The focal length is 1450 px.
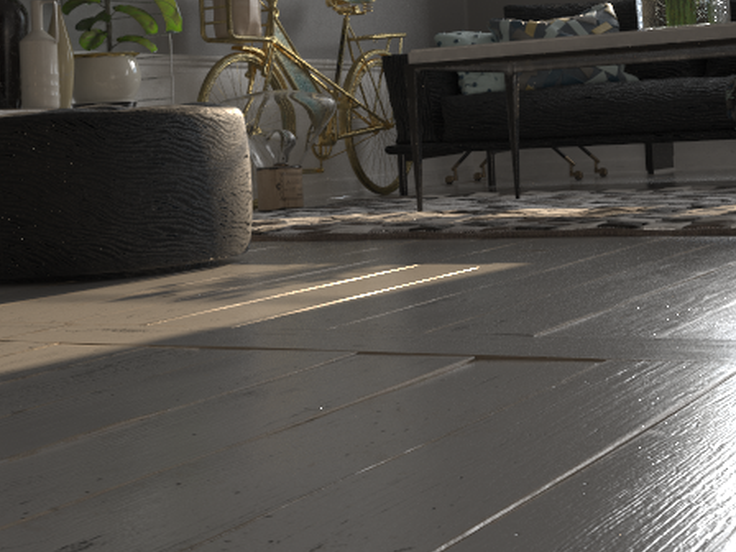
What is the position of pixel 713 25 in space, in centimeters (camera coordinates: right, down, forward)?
(93, -67, 382)

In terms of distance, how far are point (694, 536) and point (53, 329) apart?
1.40 m

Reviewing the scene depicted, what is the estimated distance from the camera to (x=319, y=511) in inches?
41.2

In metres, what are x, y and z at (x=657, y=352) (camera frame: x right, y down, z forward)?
(0.32, 0.08, 1.63)

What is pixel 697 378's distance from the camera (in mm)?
1461

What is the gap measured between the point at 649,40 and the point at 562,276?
160 cm

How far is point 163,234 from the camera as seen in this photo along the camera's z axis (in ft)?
9.63

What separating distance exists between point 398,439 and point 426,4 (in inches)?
235

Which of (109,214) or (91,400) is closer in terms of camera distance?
(91,400)

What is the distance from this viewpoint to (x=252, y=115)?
16.5ft

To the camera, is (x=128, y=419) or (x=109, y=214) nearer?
(x=128, y=419)

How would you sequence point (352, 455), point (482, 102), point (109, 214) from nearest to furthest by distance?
point (352, 455) → point (109, 214) → point (482, 102)

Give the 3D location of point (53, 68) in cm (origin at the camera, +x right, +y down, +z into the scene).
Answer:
(-95, -63, 438)

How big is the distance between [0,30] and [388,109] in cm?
265

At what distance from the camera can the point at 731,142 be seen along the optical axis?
708 centimetres

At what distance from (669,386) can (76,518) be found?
24.4 inches

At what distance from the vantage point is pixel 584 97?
5391 millimetres

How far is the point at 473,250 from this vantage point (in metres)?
3.15

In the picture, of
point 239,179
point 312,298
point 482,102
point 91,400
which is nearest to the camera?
point 91,400

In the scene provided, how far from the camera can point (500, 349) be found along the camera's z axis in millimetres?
1725

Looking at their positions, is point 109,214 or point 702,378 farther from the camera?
point 109,214

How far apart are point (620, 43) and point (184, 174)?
152 centimetres

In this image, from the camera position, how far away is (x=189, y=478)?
1160 millimetres
